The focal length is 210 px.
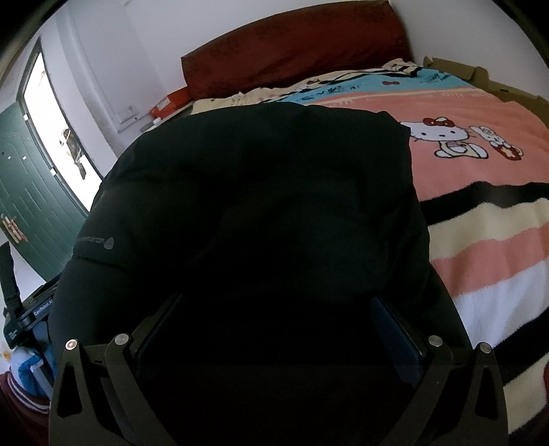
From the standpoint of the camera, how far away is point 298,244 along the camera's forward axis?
0.114 meters

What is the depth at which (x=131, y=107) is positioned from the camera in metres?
0.950

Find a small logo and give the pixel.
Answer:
(109, 243)

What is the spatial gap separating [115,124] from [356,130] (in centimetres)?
141.5

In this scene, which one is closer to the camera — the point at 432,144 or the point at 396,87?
the point at 432,144

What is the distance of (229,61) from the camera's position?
3.207 feet

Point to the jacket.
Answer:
(267, 191)

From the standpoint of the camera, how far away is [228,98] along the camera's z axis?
1106mm

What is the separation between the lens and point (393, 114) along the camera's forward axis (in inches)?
15.74

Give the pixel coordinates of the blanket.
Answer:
(479, 240)

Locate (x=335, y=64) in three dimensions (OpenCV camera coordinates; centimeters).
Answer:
(32.9, -99.0, 91.3)

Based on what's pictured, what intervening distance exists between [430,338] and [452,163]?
286 millimetres

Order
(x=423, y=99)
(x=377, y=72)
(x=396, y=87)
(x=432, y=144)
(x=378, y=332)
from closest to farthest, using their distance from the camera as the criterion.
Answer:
(x=378, y=332) < (x=432, y=144) < (x=423, y=99) < (x=396, y=87) < (x=377, y=72)

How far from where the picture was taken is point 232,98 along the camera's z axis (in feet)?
3.595

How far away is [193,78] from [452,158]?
1.524m

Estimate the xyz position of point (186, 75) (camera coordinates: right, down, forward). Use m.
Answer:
(-0.638, -1.090, 1.059)

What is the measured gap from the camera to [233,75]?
1.037 meters

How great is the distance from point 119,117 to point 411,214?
58.75 inches

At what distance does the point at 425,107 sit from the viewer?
386mm

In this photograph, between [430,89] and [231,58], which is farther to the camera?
[231,58]
